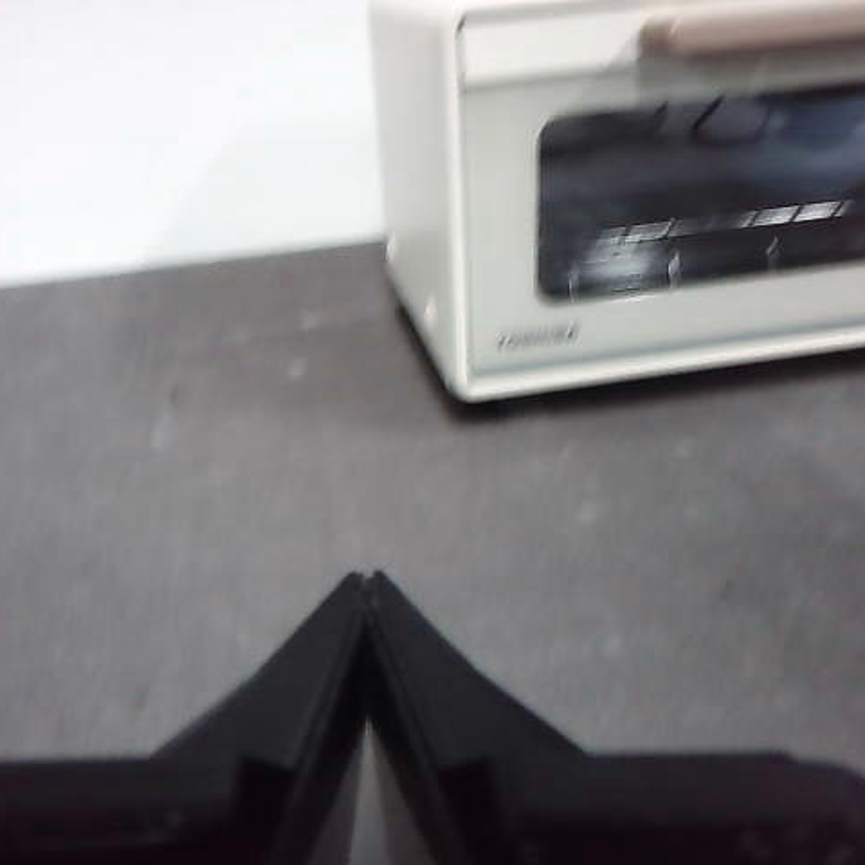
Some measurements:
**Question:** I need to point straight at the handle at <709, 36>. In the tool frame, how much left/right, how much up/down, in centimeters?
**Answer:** The gripper should go 13 centimeters to the right and 10 centimeters up.

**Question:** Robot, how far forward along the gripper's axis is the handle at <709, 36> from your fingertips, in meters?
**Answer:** About 0.25 meters, forward only.

